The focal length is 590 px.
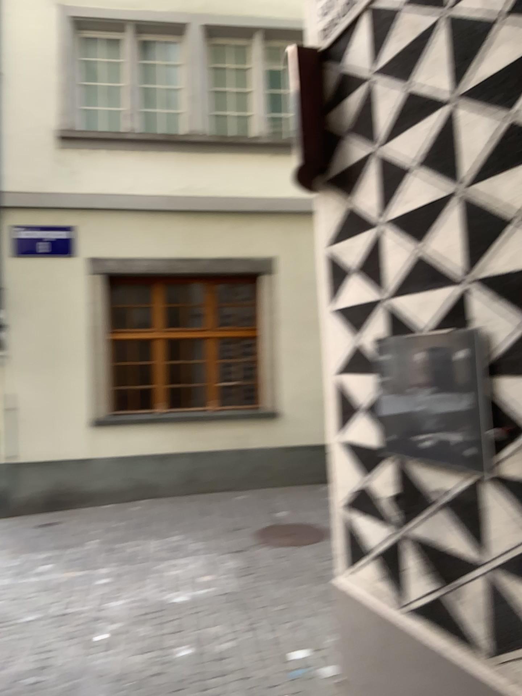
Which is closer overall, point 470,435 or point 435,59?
point 470,435

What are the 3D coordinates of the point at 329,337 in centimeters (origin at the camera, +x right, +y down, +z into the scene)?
(28, -4, 242)

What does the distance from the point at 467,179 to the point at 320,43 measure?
114 centimetres

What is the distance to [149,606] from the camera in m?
4.12

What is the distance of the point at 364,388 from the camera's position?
2.13 meters

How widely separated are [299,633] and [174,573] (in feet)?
5.05

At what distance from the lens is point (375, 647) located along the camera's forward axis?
6.76ft

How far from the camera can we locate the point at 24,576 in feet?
15.9

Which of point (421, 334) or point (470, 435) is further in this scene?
point (421, 334)

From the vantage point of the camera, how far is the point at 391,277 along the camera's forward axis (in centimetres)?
198

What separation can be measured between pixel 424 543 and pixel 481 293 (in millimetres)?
804

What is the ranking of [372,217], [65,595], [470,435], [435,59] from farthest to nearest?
[65,595]
[372,217]
[435,59]
[470,435]

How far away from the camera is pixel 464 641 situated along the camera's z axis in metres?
1.69

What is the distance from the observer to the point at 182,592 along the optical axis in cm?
434

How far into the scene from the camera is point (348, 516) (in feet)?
7.36

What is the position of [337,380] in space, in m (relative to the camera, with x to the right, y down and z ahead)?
(0.29, 0.14, 2.30)

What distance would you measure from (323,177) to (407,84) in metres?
0.58

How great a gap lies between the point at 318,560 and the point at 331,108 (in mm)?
3725

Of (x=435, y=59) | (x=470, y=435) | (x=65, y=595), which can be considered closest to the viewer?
(x=470, y=435)

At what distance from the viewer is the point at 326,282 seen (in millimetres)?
2354

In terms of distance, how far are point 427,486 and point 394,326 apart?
1.73ft

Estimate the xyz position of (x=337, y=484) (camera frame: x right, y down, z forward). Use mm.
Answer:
(293, 538, 2287)
